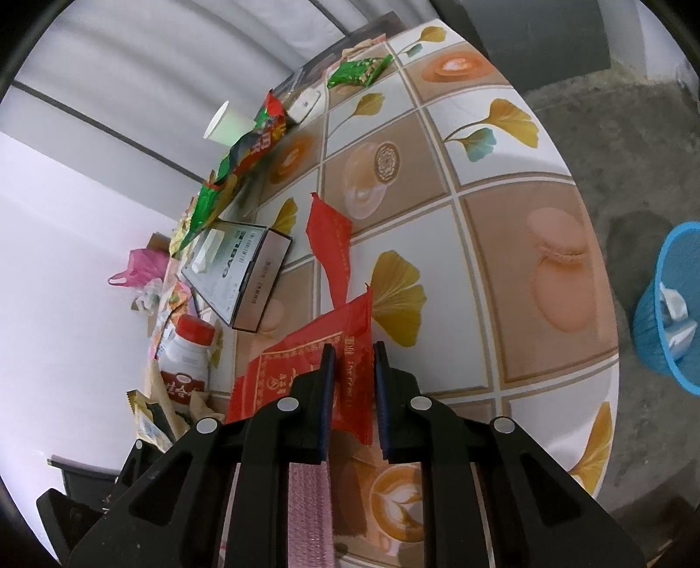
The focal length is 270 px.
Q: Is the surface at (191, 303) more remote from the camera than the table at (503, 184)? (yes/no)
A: yes
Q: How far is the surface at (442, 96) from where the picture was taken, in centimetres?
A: approximately 16.0 centimetres
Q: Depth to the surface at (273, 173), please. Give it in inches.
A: approximately 11.1 inches
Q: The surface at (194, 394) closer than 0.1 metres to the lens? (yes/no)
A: no
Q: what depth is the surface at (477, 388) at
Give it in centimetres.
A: approximately 9.7 centimetres
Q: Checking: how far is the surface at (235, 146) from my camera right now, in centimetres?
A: approximately 21.8 centimetres
